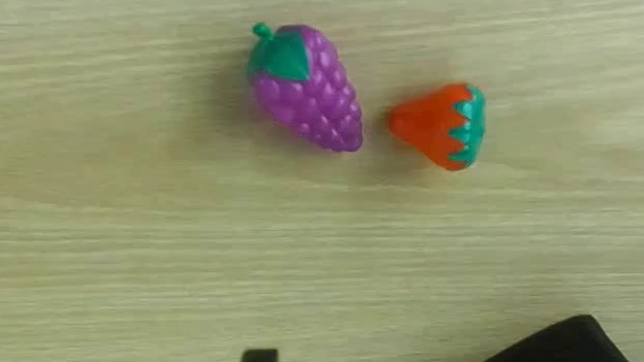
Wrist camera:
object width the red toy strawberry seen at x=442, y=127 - 5.3 centimetres
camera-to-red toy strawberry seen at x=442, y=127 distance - 38.6 centimetres
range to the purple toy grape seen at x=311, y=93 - 36.8 centimetres
